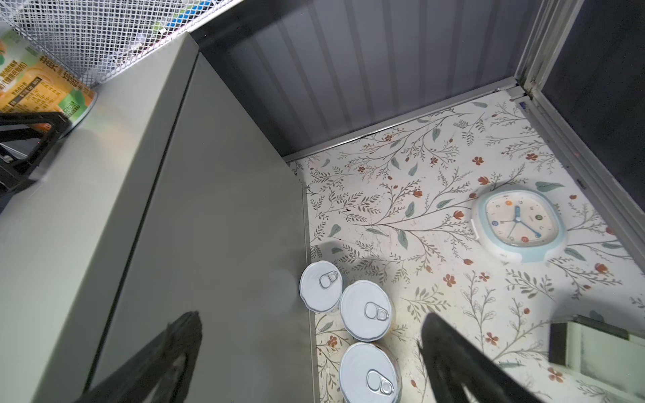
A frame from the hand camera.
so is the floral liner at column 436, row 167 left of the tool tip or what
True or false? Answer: false
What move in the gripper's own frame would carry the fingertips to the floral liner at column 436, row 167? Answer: right 24.9 cm, down 6.3 cm, forward 35.3 cm
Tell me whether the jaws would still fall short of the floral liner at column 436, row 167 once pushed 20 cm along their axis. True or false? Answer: true
